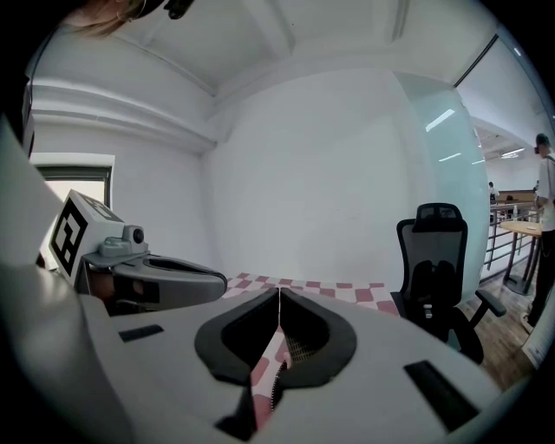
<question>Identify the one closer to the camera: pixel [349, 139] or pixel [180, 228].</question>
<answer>pixel [349, 139]</answer>
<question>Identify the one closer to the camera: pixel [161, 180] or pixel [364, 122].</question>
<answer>pixel [364, 122]</answer>
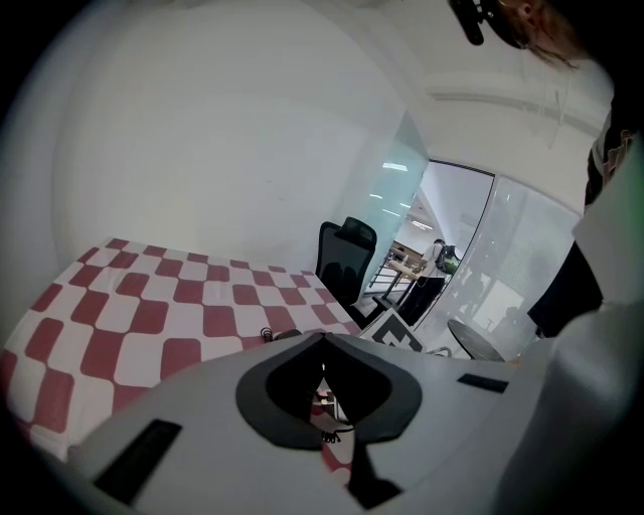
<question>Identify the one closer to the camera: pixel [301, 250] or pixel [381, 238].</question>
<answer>pixel [301, 250]</answer>
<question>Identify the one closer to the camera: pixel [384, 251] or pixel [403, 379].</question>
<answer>pixel [403, 379]</answer>
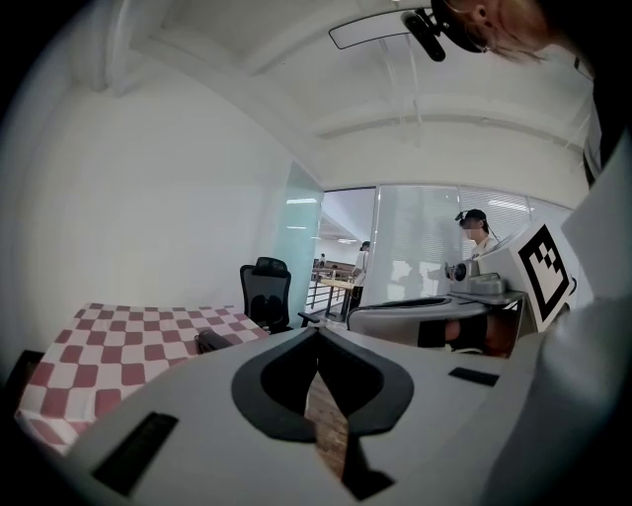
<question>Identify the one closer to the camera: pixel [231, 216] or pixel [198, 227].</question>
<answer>pixel [198, 227]</answer>
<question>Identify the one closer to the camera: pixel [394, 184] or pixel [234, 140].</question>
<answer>pixel [234, 140]</answer>
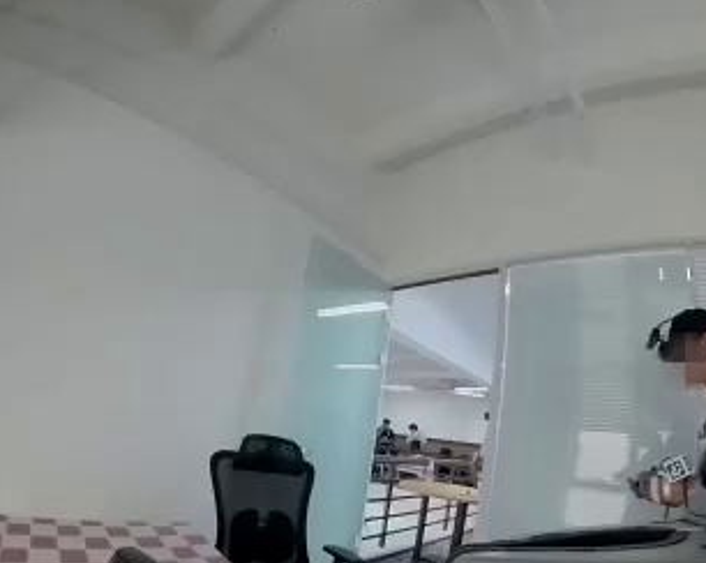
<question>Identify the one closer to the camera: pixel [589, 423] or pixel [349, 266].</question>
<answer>pixel [589, 423]</answer>
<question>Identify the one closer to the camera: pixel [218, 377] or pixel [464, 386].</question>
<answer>pixel [218, 377]</answer>
